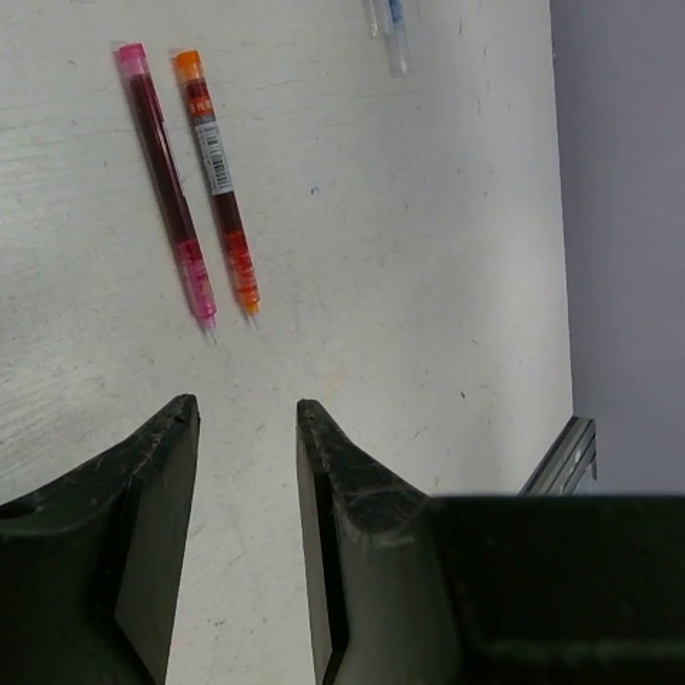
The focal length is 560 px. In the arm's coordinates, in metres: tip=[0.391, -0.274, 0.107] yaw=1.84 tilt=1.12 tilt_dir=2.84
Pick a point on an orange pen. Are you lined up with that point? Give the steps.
Orange pen: pixel (189, 67)
Going straight down, the gripper lands at: (76, 387)
Offset right in the picture: about 0.044 m
Offset up in the picture: about 0.129 m
Picture right, in the arm's axes = (cos(yaw), sin(yaw)) = (cos(1.84), sin(1.84)) = (-0.266, 0.964)
Picture up, in the arm's axes = (-sin(yaw), cos(yaw)) = (-0.964, -0.266)
Move = offset right * picture right + offset up * picture up = 0.044 * (-0.266, 0.964) + 0.129 * (-0.964, -0.266) = (-0.136, 0.008) m
New position = tip + move = (0.391, -0.274) + (-0.136, 0.008) = (0.255, -0.266) m
Length of the move = sqrt((-0.136)^2 + 0.008^2) = 0.136 m
Lined up (within 0.02 m)? 0.136 >= 0.02, so no
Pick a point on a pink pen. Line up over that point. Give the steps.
Pink pen: pixel (132, 57)
Going straight down, the gripper lands at: (76, 387)
Offset right in the picture: about 0.018 m
Offset up in the picture: about 0.125 m
Picture right, in the arm's axes = (cos(yaw), sin(yaw)) = (cos(1.84), sin(1.84)) = (-0.266, 0.964)
Picture up, in the arm's axes = (-sin(yaw), cos(yaw)) = (-0.964, -0.266)
Move = offset right * picture right + offset up * picture up = 0.018 * (-0.266, 0.964) + 0.125 * (-0.964, -0.266) = (-0.125, -0.016) m
New position = tip + move = (0.391, -0.274) + (-0.125, -0.016) = (0.266, -0.290) m
Length of the move = sqrt((-0.125)^2 + (-0.016)^2) = 0.126 m
Lined up already (within 0.02 m)? 0.126 >= 0.02, so no
